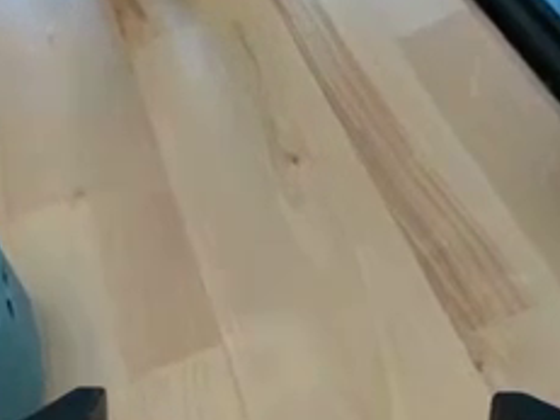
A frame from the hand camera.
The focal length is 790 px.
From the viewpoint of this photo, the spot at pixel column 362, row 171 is 393 millimetres away.
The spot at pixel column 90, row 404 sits 96 millimetres from the camera.
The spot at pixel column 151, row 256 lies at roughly 391 millimetres from the camera.
